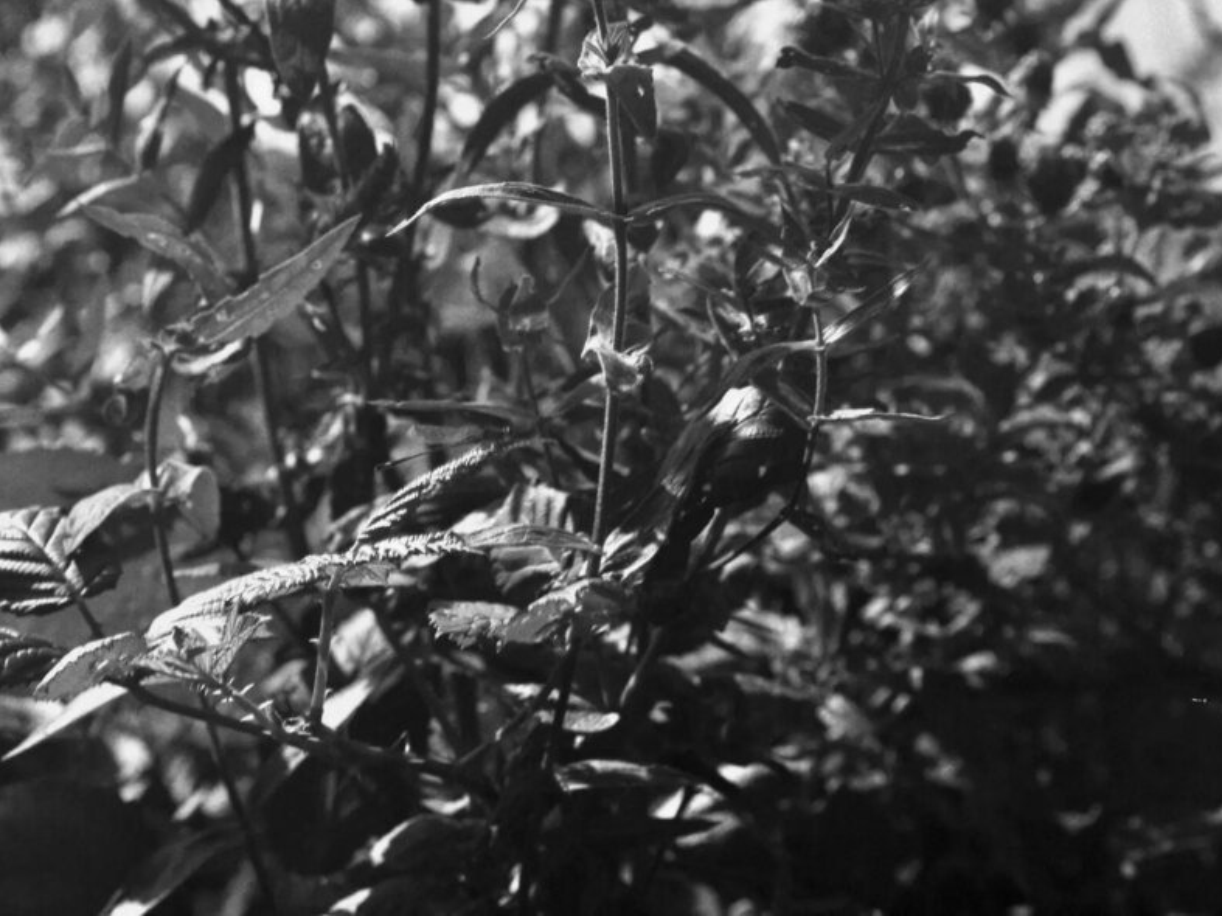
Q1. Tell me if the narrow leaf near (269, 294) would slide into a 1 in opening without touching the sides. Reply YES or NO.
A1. YES

